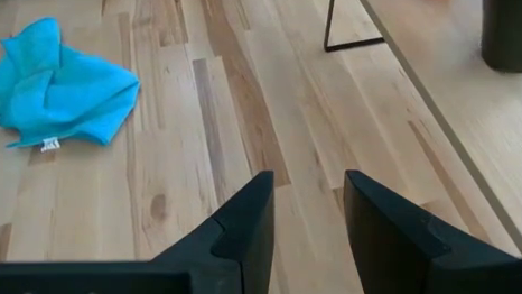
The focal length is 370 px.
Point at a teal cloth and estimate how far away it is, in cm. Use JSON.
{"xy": [54, 93], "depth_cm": 45.7}
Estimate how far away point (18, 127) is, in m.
0.433
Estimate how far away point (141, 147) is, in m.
0.457
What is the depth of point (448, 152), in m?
0.471
